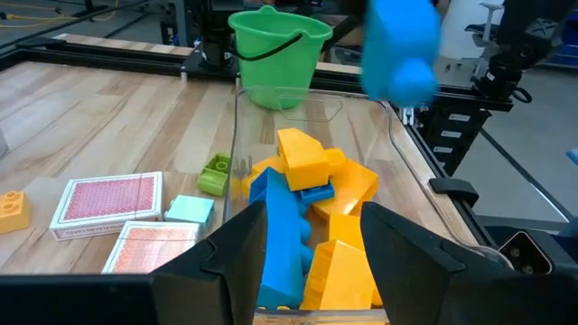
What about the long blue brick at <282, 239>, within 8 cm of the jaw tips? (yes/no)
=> No.
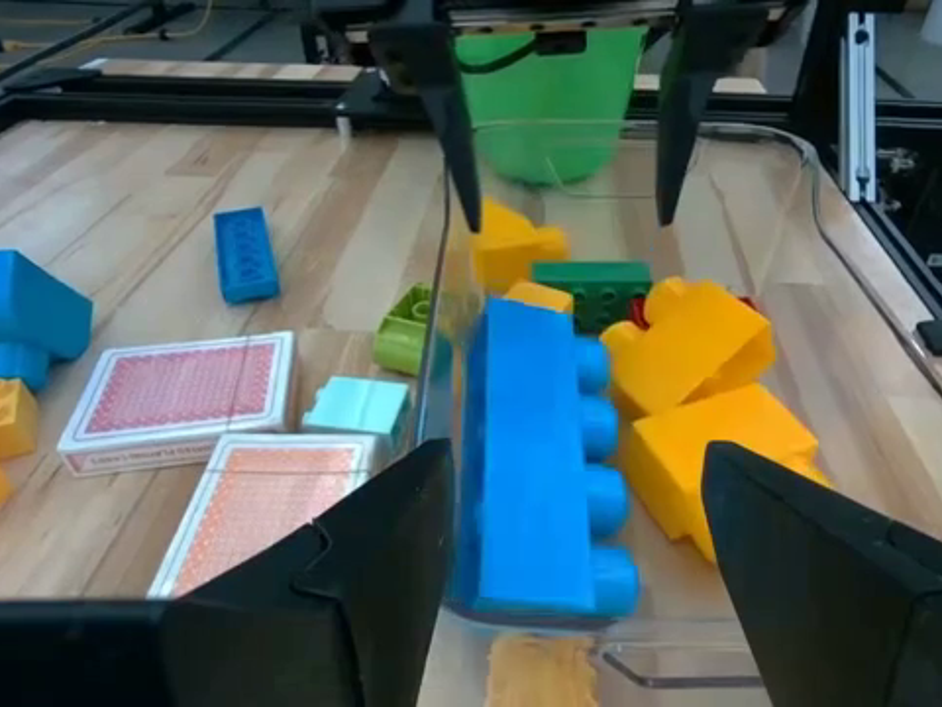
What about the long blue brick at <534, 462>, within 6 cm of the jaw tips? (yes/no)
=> No.
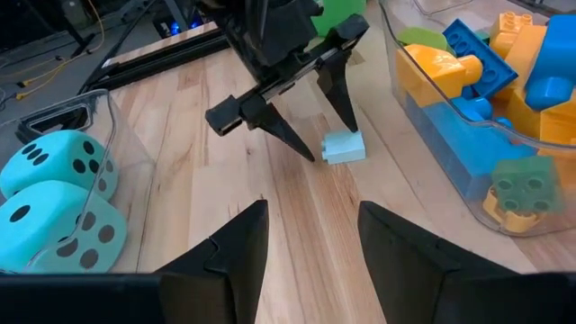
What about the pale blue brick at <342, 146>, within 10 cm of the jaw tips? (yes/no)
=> No.
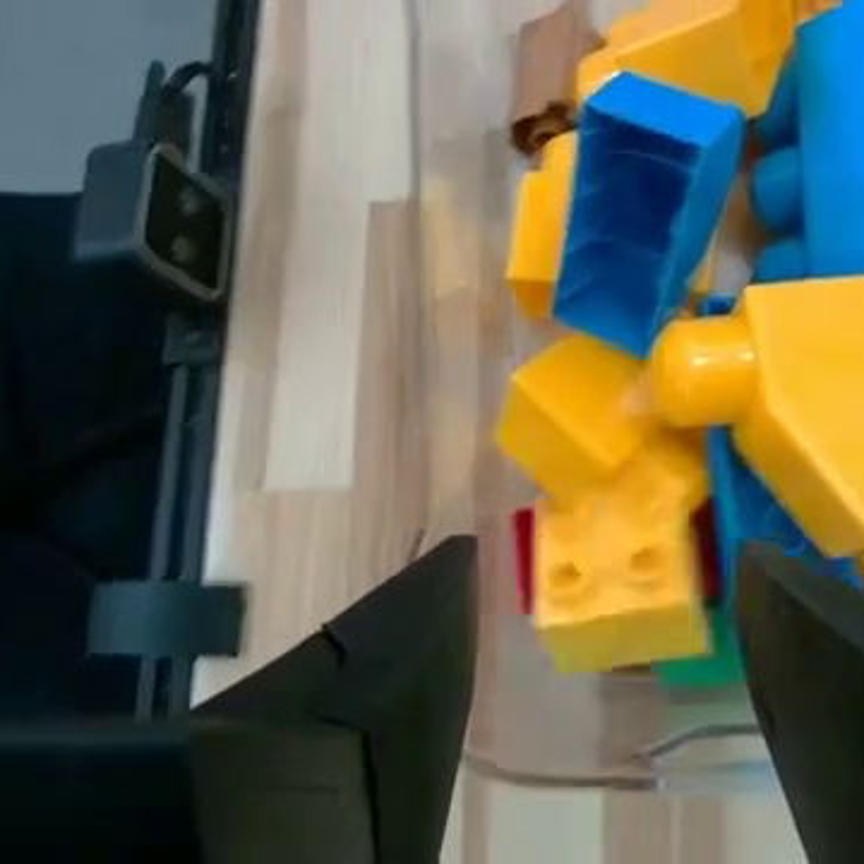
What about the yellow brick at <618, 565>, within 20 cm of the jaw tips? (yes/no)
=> Yes.
